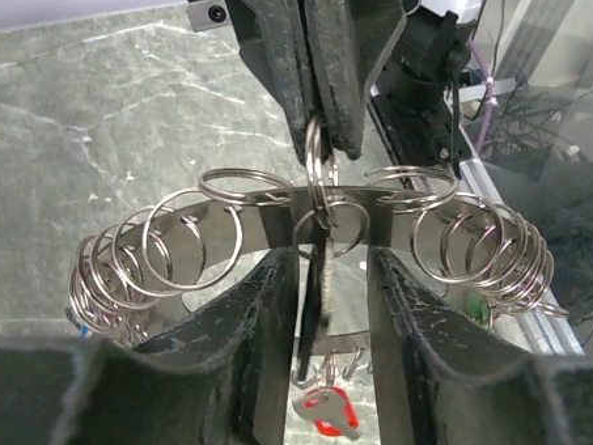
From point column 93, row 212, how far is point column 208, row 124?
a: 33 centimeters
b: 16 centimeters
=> b: 16 centimeters
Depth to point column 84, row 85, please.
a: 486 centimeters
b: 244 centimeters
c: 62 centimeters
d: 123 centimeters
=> c: 62 centimeters
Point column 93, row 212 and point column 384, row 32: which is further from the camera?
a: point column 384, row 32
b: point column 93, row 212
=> b: point column 93, row 212
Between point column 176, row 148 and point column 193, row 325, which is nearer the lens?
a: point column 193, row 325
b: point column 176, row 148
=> a: point column 193, row 325
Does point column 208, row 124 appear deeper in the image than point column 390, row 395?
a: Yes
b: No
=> a: Yes
